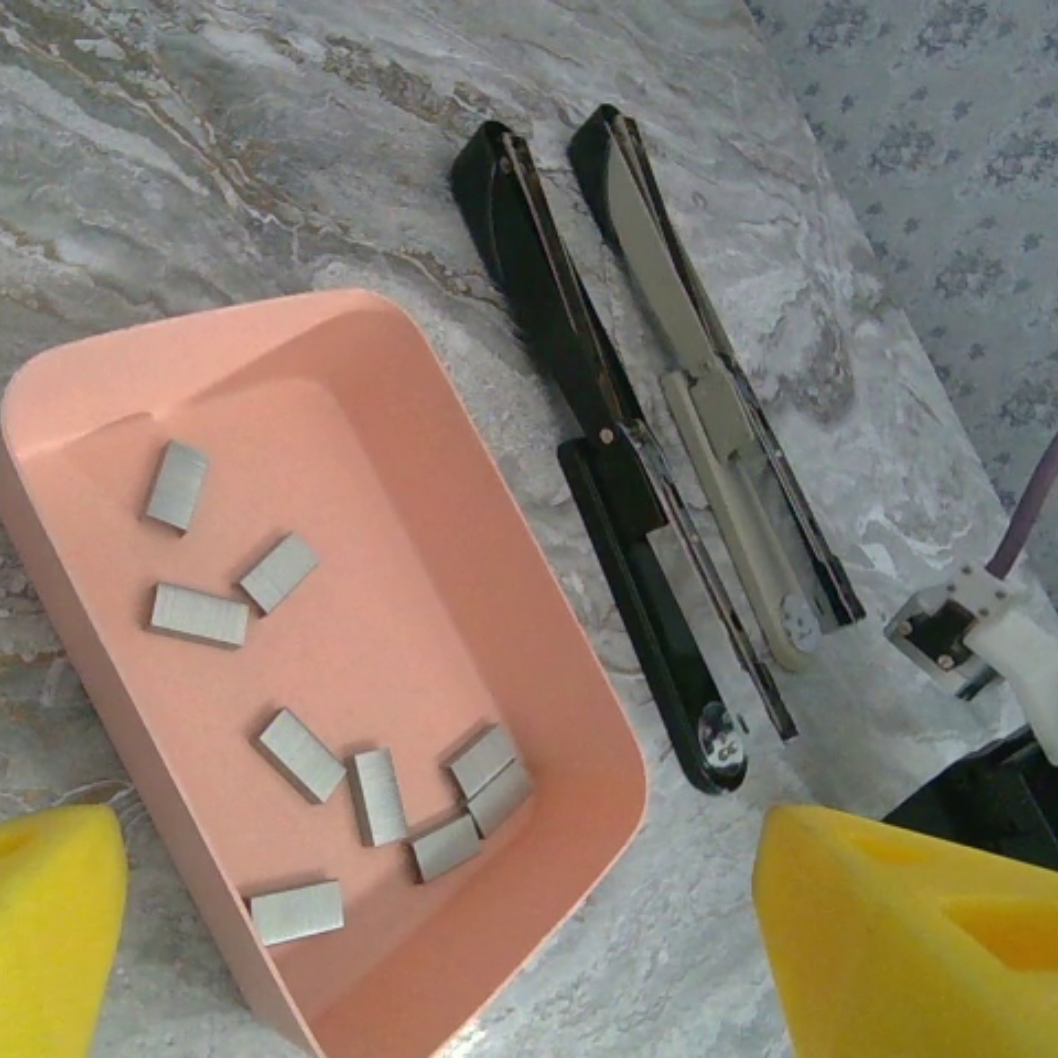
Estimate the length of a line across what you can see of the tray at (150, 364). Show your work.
Real size: about 18.2 cm
Opposite edges: (161, 322), (501, 985)
Apparent size = sqrt((501 - 161)^2 + (985 - 322)^2) = 745 px
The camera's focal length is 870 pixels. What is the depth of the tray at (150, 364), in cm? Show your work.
Depth = focal length * real size / apparent size = 870 * 18.2 / 745 = 21.3 cm
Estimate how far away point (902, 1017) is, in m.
0.065
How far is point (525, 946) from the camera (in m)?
0.217
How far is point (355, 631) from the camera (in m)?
0.266
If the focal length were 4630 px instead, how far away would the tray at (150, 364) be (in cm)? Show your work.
Depth = focal length * real size / apparent size = 4630 * 18.2 / 745 = 113.1 cm
